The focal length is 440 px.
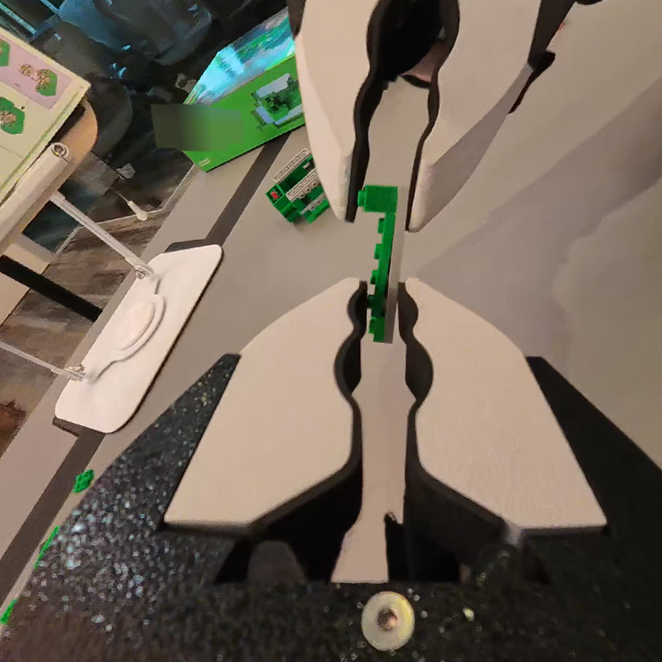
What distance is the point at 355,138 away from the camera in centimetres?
12.7

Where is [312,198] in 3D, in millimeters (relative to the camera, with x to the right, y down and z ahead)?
(-13, -130, 428)

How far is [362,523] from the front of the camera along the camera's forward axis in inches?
9.70

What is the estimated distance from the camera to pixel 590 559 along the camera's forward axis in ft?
0.186

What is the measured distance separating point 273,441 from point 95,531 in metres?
0.027

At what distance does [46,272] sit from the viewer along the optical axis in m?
3.501

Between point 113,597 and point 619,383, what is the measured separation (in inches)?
8.61

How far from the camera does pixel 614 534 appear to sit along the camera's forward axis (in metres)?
0.059

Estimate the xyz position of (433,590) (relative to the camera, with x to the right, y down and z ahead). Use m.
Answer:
(0.013, 0.031, 0.052)

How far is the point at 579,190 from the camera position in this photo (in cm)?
26.9

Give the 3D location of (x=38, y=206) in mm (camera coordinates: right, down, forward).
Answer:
(-262, -116, 437)

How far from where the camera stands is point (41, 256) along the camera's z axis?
3518mm

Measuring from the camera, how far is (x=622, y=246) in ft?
0.761

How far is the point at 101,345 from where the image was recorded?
0.559 m
